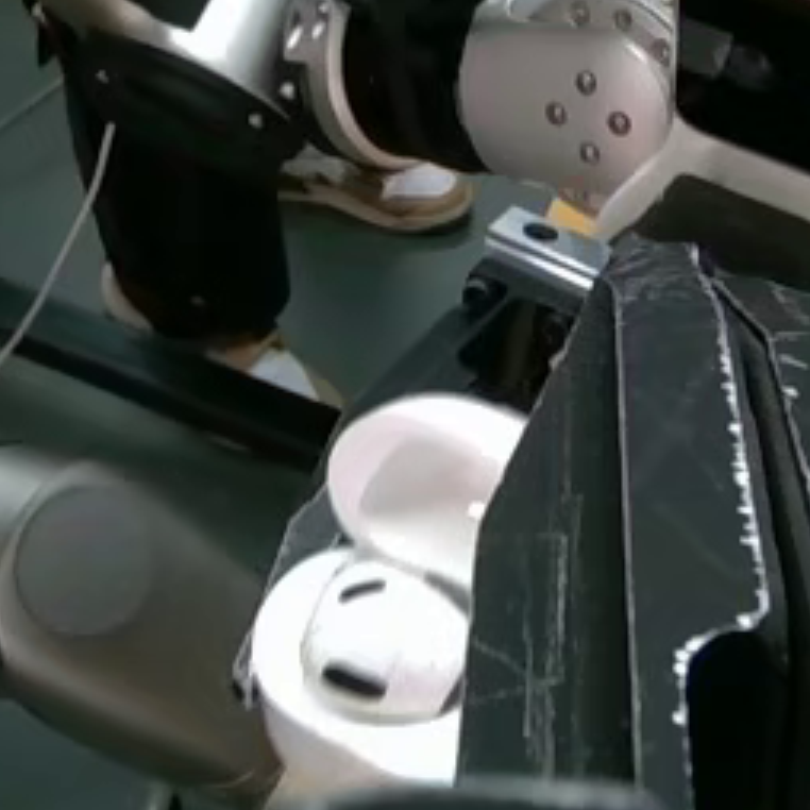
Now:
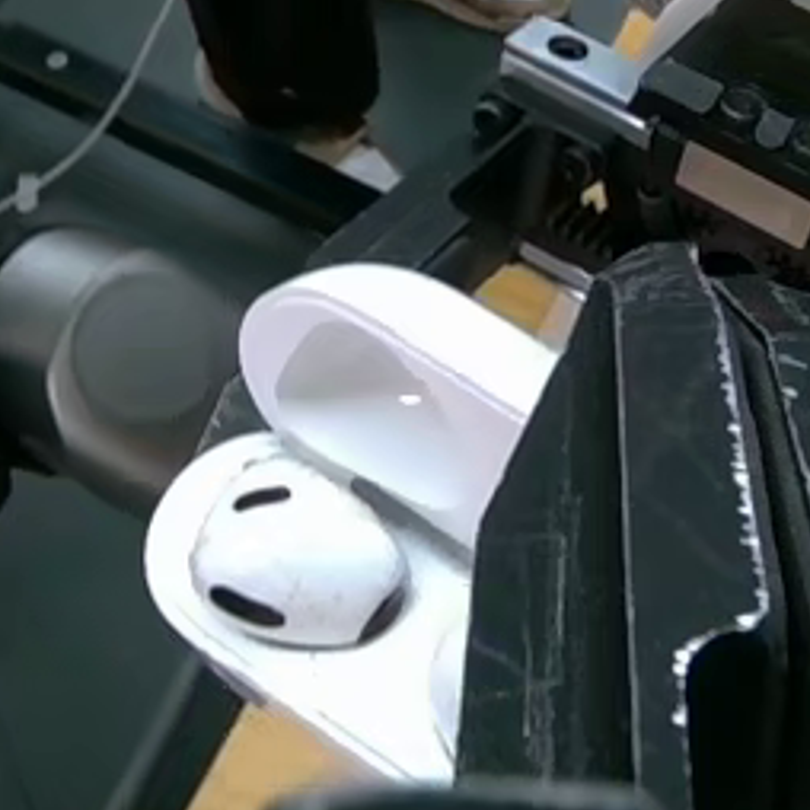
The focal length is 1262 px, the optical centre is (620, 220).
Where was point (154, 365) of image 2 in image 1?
[98, 576]
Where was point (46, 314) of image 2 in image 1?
out of view
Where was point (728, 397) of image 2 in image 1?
on the gripper
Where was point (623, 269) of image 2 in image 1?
on the gripper
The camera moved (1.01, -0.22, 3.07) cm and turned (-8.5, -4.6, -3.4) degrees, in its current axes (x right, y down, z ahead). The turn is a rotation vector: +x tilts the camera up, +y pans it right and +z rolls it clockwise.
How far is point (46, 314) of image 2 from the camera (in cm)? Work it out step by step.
Same point in image 1: out of view, so can't triangulate
Depth by eye ~ 42.7 cm
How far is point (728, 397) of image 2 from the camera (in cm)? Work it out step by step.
Same point in image 1: it moves with the camera, so can't triangulate
Depth by eye ~ 7.0 cm
